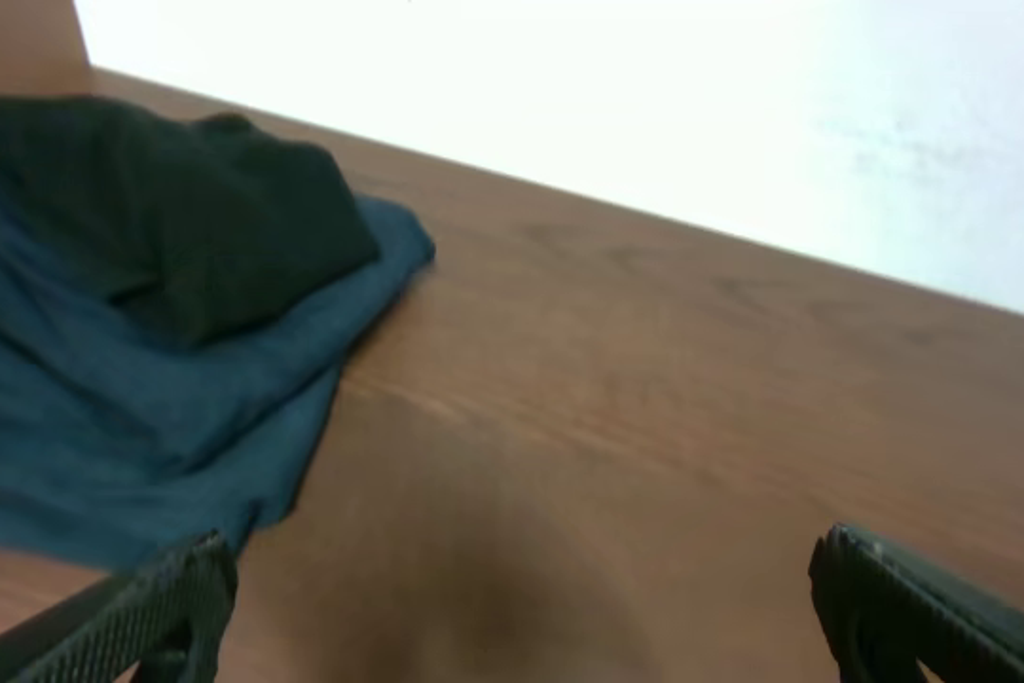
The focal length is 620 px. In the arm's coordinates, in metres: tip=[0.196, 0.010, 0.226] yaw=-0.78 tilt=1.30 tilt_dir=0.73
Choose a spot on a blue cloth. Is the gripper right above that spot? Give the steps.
Blue cloth: at (69, 410)
Going straight down, the gripper lands: below the image
Gap right in the image ≈ -0.199 m
Gap up in the image ≈ 0.162 m
Image right, in the arm's axes = (cos(yaw), sin(yaw)) = (cos(-0.78), sin(-0.78)) = (0.711, -0.703)
Image up, in the arm's axes = (-sin(yaw), cos(yaw)) = (0.703, 0.711)
Move = gap right × image right + gap up × image up = -0.199 × (0.711, -0.703) + 0.162 × (0.703, 0.711) = (-0.028, 0.255) m
Target = tip + move = (0.196, 0.010) + (-0.028, 0.255) = (0.168, 0.265) m
Distance to move = √((-0.028)² + 0.255²) = 0.257 m
Lined up (within 0.02 m)? 0.257 ≥ 0.02, so no
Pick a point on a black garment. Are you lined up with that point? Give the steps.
Black garment: at (181, 190)
Going straight down, the gripper lands: below the image
Gap right in the image ≈ -0.173 m
Gap up in the image ≈ 0.264 m
Image right, in the arm's axes = (cos(yaw), sin(yaw)) = (cos(-0.78), sin(-0.78)) = (0.711, -0.703)
Image up, in the arm's axes = (-sin(yaw), cos(yaw)) = (0.703, 0.711)
Move = gap right × image right + gap up × image up = -0.173 × (0.711, -0.703) + 0.264 × (0.703, 0.711) = (0.063, 0.309) m
Target = tip + move = (0.196, 0.010) + (0.063, 0.309) = (0.259, 0.319) m
Distance to move = √(0.063² + 0.309²) = 0.315 m
Lined up (within 0.02 m)? 0.315 ≥ 0.02, so no
